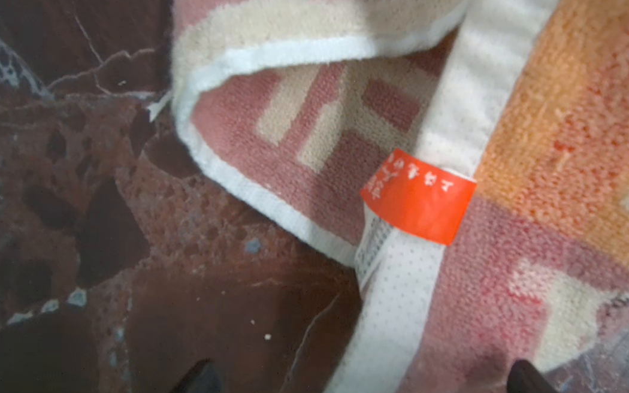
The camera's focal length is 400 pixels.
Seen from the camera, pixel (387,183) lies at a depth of 89 mm.
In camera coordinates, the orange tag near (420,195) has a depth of 83 mm.
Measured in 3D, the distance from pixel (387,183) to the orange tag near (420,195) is 9 mm.
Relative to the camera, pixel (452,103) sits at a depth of 77 mm.
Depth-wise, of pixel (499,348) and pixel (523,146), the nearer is pixel (523,146).
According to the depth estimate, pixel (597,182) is 74 mm from the camera.
